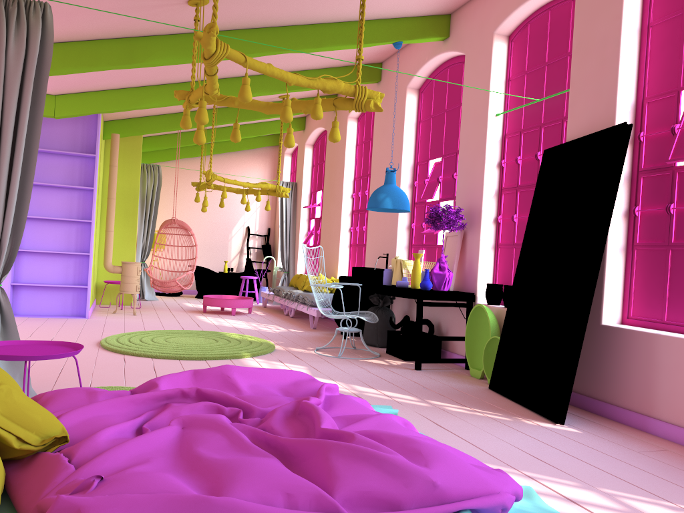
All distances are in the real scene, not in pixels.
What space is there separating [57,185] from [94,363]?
13.0ft

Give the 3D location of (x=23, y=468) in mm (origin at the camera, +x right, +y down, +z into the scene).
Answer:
(-1086, 699, 2018)

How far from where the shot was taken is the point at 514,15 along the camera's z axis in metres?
6.04

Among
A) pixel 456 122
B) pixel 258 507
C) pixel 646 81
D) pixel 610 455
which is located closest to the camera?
pixel 258 507

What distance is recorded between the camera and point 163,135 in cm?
1185

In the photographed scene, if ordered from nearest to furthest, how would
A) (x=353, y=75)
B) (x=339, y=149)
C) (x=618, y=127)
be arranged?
(x=618, y=127), (x=353, y=75), (x=339, y=149)

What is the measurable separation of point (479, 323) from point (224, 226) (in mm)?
9630

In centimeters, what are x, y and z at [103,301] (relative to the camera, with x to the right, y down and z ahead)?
(-426, 68, 1057)

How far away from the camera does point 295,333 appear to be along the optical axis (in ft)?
27.3

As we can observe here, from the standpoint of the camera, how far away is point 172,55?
239 inches

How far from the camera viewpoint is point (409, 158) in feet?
27.1

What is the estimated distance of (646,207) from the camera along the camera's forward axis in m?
4.57

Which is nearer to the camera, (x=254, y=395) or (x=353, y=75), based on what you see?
(x=254, y=395)

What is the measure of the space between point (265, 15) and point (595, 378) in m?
4.61

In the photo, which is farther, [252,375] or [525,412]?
[525,412]

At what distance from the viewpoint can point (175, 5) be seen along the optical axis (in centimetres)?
531

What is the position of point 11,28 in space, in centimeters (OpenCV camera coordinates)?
(-227, -161, 407)

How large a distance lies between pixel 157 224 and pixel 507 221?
9869mm

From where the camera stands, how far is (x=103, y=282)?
10.6 meters

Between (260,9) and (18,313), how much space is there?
18.3 ft

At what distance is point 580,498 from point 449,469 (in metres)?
1.16

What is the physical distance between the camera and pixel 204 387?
9.65 feet

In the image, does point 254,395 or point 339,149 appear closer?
point 254,395
